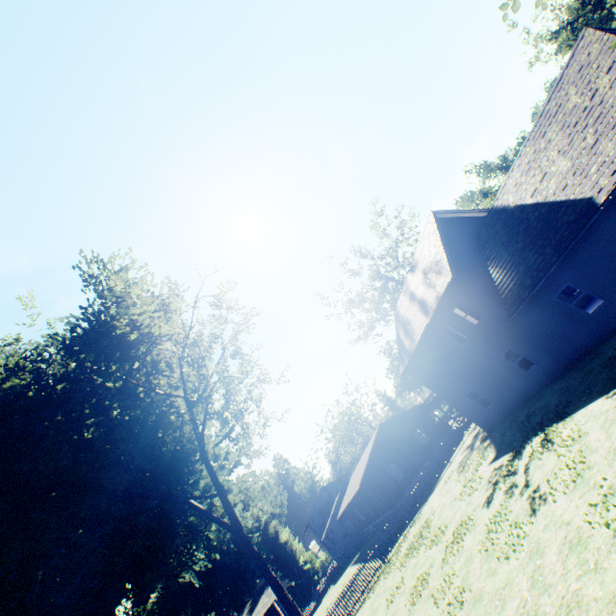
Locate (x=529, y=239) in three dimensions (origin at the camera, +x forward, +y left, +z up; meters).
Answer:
(15.04, -10.83, 3.36)

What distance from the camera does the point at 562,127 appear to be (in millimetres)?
13555

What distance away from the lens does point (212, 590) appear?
4750cm

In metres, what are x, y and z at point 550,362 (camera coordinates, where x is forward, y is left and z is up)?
(16.08, -12.64, -2.84)

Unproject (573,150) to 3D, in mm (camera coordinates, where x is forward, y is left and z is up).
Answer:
(12828, -11044, 6554)

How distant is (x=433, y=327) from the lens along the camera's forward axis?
2059 centimetres

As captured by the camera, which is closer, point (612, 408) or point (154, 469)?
point (612, 408)

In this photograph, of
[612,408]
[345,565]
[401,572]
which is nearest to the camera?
[612,408]

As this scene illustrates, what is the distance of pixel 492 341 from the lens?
17906 mm

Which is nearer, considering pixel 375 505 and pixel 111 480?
pixel 111 480

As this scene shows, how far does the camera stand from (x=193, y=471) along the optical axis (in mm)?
19000

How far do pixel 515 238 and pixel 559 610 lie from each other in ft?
50.1

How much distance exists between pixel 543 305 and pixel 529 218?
4304 mm

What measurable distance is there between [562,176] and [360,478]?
95.8ft

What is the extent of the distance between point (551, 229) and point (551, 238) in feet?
1.31

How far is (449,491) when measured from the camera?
19.9 meters

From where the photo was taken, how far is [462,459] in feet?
75.0

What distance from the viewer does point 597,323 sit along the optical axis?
536 inches

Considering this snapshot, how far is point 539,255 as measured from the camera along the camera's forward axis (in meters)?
14.2

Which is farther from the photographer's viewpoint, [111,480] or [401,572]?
[401,572]

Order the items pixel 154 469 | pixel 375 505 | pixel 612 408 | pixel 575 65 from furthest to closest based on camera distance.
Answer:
pixel 375 505, pixel 154 469, pixel 575 65, pixel 612 408

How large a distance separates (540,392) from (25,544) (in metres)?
23.3

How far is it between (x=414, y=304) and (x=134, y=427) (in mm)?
19578
